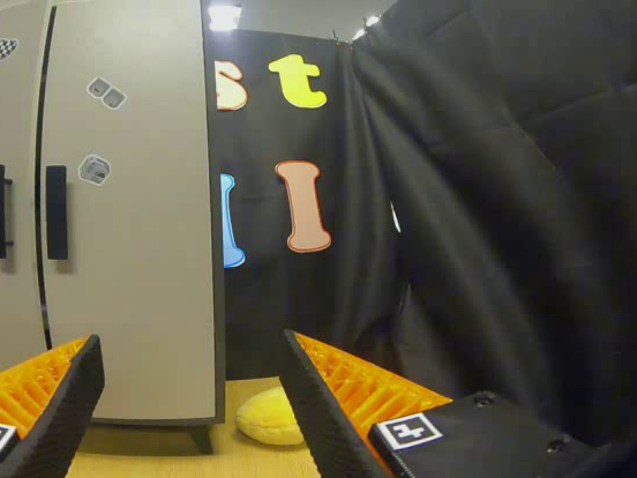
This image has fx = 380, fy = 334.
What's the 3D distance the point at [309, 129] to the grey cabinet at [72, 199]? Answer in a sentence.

Taking depth into account, the point at [309, 129] and the grey cabinet at [72, 199] are 93.9 centimetres apart.

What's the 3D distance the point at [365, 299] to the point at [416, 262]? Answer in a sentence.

Taking depth into account, the point at [365, 299] and the point at [416, 262] are 21.5 centimetres apart.

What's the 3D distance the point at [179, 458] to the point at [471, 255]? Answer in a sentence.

Taking depth into account, the point at [179, 458] and the point at [471, 255] are 89.1 centimetres apart.

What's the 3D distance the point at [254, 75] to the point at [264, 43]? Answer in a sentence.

Taking depth into account, the point at [254, 75] and the point at [264, 43] are 21.7 centimetres apart.

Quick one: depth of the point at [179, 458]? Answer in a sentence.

From where the picture was taken, the point at [179, 458] is about 56.4 centimetres away.

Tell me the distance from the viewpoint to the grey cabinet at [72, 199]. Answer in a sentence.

Looking through the camera, the grey cabinet at [72, 199] is about 42.6 centimetres away.

